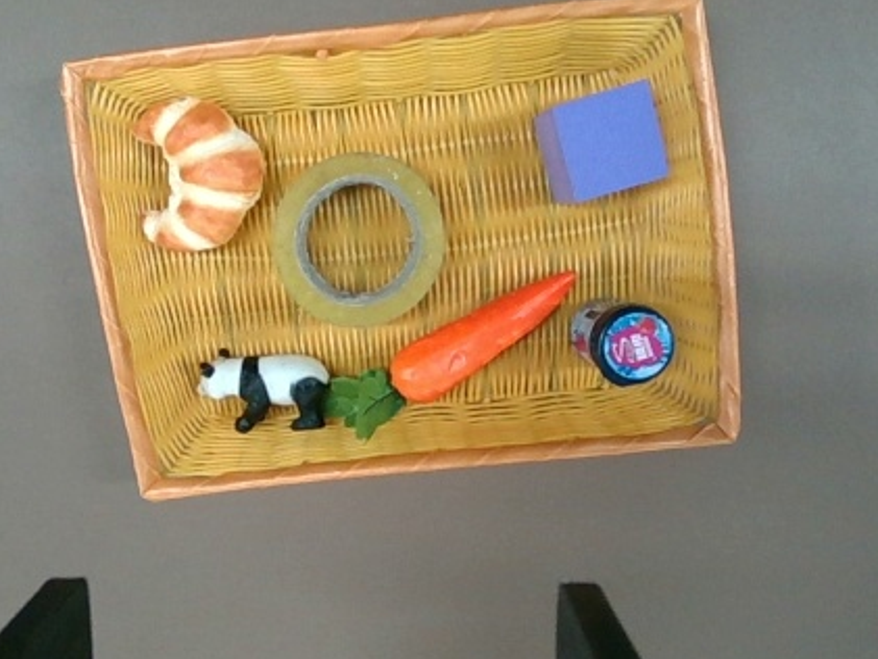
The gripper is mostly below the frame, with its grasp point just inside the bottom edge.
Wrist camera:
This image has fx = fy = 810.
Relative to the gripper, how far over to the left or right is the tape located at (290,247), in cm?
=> left: 4.3
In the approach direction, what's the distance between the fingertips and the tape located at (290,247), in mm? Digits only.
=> 361
